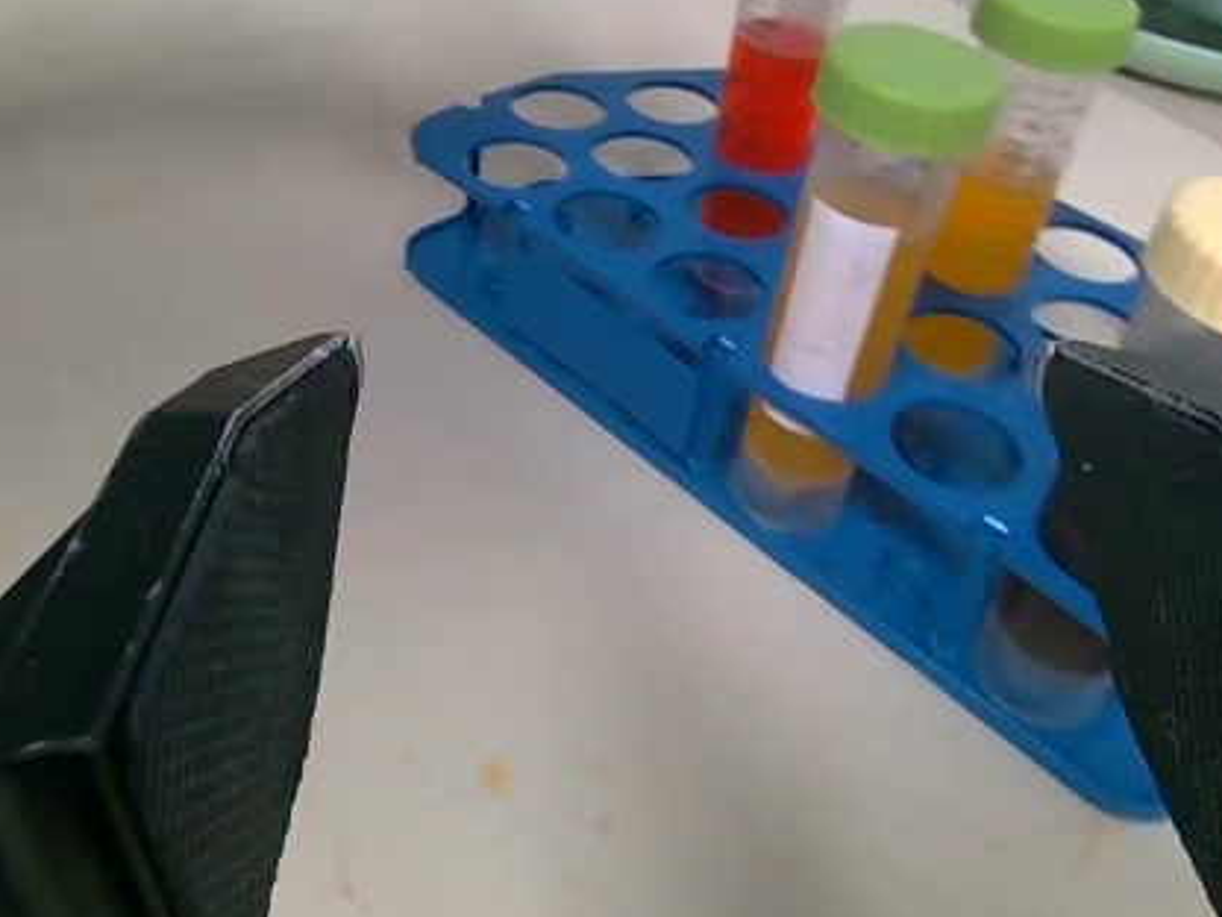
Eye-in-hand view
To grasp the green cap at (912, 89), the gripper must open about 1.3 inches.
